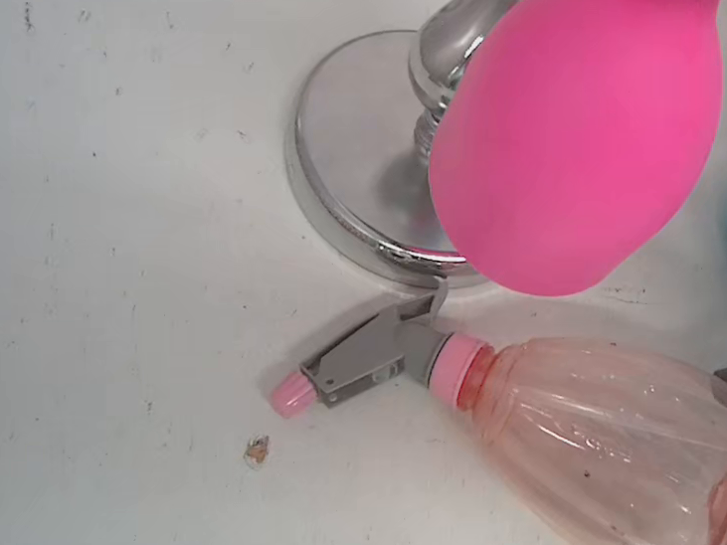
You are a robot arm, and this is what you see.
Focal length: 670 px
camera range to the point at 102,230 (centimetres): 34.0
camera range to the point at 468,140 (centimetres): 20.3
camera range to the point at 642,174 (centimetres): 17.1
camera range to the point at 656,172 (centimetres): 17.1
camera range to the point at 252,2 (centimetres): 41.7
